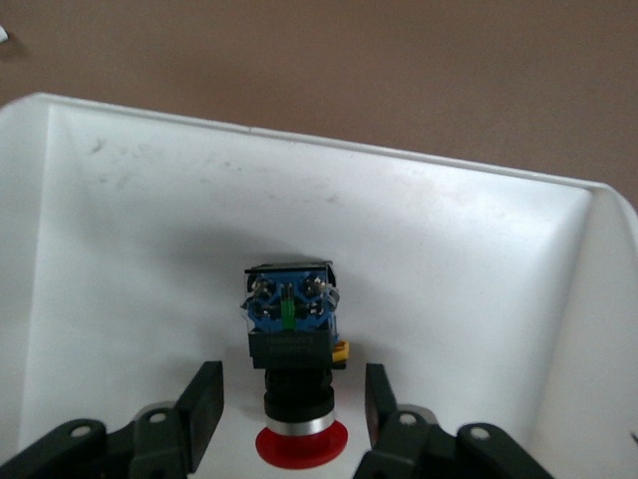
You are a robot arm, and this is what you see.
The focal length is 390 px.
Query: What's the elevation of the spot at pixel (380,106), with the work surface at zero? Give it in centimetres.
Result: 0.0
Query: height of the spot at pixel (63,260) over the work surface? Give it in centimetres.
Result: 14.1
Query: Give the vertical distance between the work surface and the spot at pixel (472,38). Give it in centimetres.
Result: 0.0
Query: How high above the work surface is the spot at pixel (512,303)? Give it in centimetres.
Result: 12.9
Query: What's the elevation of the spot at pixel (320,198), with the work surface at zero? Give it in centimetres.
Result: 13.2
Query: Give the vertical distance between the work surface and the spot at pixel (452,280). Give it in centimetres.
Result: 13.1
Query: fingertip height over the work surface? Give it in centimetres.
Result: 16.0
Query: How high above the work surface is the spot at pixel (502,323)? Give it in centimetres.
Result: 13.0
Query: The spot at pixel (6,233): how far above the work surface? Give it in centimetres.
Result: 15.8
